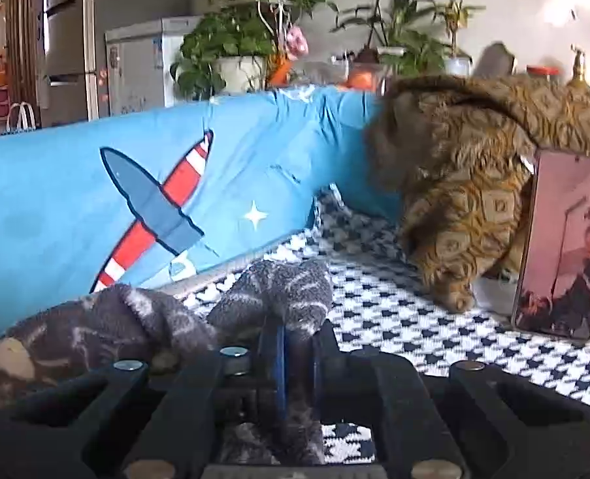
In this picture, how far from the camera is pixel (575, 345)?
a. 14 inches
b. 21 inches
a.
Which one is closer up, pixel (178, 184) or pixel (558, 175)?
a. pixel (558, 175)
b. pixel (178, 184)
a.
From the camera, how far is pixel (580, 203)?
a. 15 inches
b. 8 inches
c. 28 inches
d. 4 inches
a.
pixel (295, 79) or pixel (109, 224) nearer to camera
a. pixel (295, 79)
b. pixel (109, 224)
b.
Please tell me the depth of pixel (384, 13) as seen from the camera.
a. 111 inches
b. 58 inches
b.
Work out how far pixel (580, 203) is from pixel (384, 13).
a. 52 inches
b. 25 inches
c. 12 inches
a.
What distance separates pixel (558, 175) from pixel (109, 224)?
a. 4 inches
b. 8 inches
c. 33 inches
d. 16 inches
d.
Find the distance between pixel (295, 79) and pixel (178, 184).
a. 98 inches
b. 50 inches
c. 190 inches
b.
